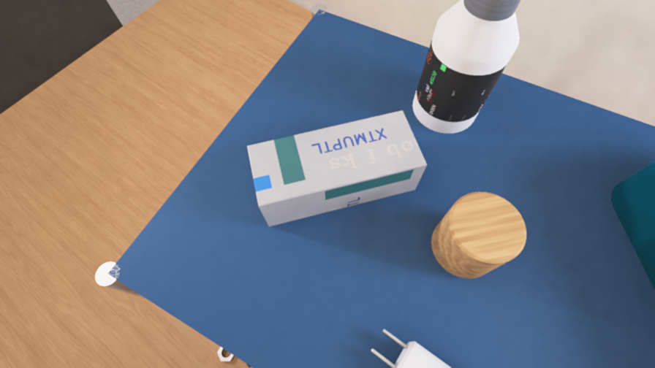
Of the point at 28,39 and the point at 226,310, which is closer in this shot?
the point at 226,310

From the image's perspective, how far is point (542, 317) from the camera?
0.712 ft

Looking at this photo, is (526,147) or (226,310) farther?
(526,147)

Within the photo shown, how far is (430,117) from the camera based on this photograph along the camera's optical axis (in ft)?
0.889

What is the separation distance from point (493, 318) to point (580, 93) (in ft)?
2.228

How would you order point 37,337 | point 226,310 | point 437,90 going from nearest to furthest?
point 226,310 < point 437,90 < point 37,337

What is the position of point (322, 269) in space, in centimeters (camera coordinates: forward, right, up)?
(23.3, -0.3, -5.7)

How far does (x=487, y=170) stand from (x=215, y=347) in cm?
52.7

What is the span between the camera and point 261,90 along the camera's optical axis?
0.302 metres

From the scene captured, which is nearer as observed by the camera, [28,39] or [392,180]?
[392,180]

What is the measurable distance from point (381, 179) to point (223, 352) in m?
0.496

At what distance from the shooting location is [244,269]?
0.234m

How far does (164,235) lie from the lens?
0.246 metres

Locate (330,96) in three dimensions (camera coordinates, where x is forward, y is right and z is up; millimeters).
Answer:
(298, 2, 75)

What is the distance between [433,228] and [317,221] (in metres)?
0.081

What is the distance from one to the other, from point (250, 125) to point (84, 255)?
0.572 meters

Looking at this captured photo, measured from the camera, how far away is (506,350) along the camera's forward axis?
0.687ft

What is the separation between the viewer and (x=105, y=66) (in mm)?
870

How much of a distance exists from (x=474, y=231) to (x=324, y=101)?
0.162m

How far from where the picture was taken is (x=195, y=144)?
0.762m

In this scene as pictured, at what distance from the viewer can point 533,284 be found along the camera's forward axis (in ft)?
0.742

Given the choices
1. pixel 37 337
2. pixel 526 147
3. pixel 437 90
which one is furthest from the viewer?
pixel 37 337

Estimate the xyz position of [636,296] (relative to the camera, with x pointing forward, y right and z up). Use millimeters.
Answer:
(221, 195, -71)
